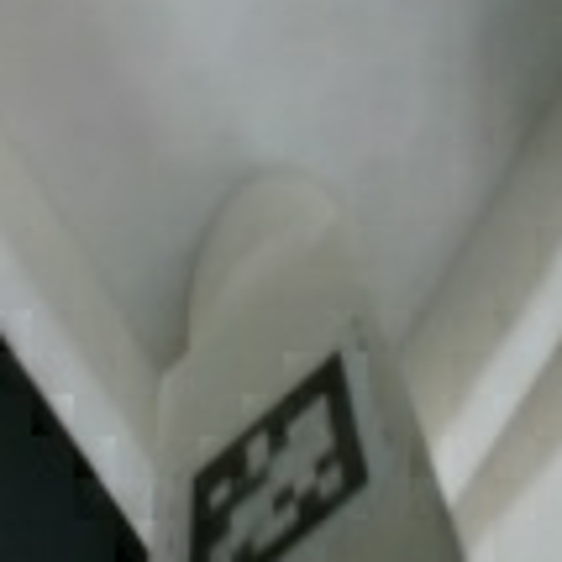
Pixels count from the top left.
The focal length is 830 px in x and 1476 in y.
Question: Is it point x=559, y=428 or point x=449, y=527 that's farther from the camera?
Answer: point x=559, y=428

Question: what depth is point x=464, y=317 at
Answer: 14.2 cm

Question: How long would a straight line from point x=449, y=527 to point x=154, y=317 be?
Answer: 8.8 cm

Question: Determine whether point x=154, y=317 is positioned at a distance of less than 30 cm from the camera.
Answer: yes

